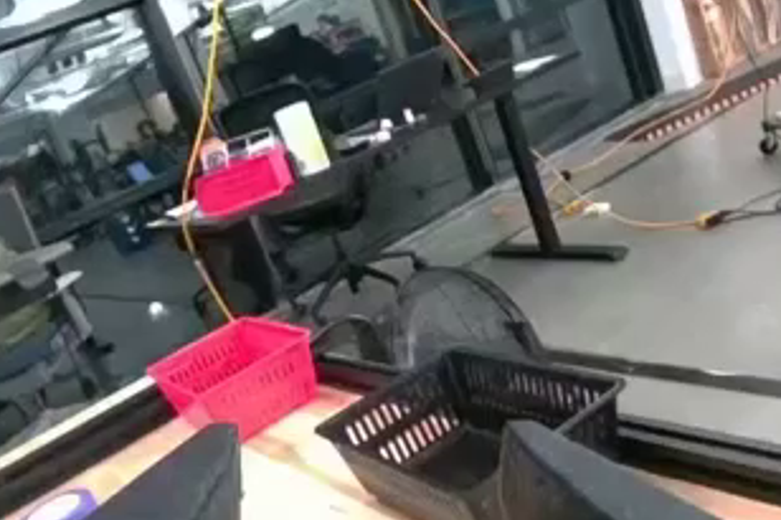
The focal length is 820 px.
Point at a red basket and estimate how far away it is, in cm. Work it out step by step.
Location: (252, 181)
Endpoints: (199, 201), (286, 166)
Size in pixels = √((286 - 199)² + (201 - 166)²) = 94 px
Actual size ≈ 29.6 cm
Distance = focal length · actual size / size in pixels = 820 · 29.6 / 94 = 258.2 cm
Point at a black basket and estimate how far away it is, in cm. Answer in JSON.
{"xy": [417, 437], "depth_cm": 52.8}
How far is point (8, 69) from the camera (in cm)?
384.2
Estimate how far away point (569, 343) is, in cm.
269.0
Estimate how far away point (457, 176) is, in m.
5.193
